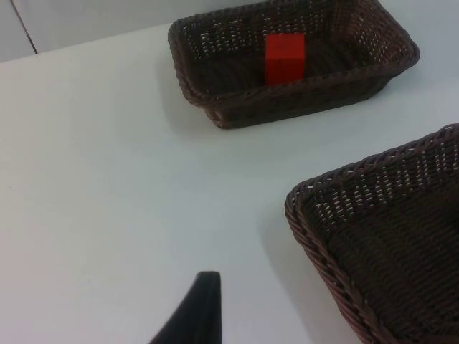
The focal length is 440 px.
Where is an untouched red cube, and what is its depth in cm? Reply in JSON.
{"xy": [285, 48], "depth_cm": 55.4}
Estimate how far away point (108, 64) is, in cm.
67.6
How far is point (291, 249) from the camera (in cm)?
44.8
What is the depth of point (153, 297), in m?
0.425
